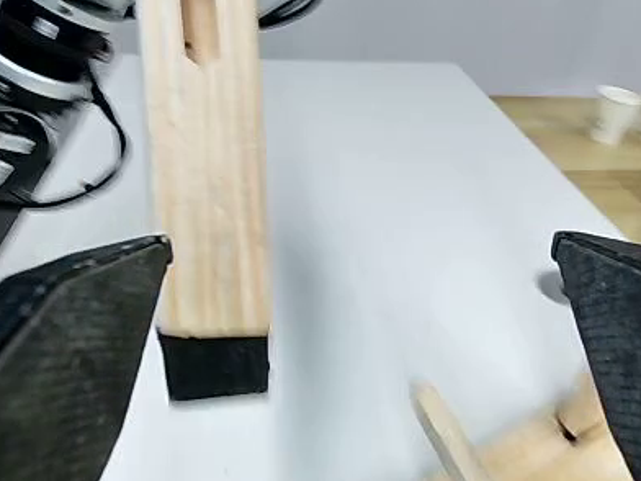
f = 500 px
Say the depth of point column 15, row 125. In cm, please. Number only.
31.3
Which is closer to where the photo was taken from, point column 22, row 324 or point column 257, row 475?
point column 22, row 324
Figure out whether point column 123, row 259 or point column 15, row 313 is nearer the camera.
point column 15, row 313
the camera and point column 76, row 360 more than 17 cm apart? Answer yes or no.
No
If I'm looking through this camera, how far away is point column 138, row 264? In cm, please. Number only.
8.9
